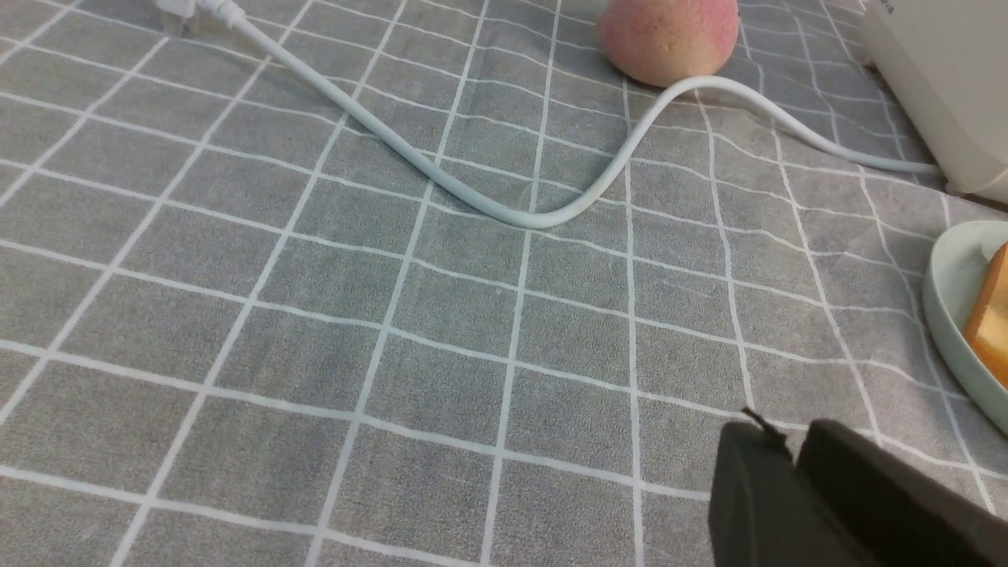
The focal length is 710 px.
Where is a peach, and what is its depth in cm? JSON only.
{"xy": [666, 38], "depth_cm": 39.6}
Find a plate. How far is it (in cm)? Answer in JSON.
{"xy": [957, 266], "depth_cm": 35.8}
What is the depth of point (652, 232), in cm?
34.2
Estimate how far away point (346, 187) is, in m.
0.29
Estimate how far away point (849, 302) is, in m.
0.34
